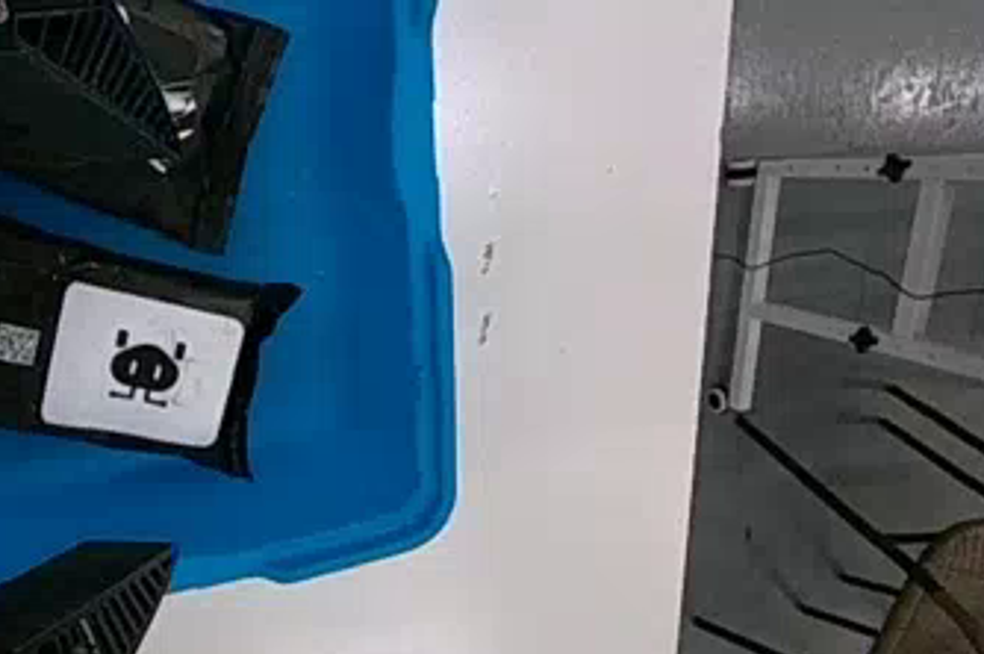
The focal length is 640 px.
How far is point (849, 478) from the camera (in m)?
1.639
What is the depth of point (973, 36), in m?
1.414
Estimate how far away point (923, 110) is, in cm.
143.0
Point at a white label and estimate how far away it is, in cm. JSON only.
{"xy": [145, 352], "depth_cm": 25.1}
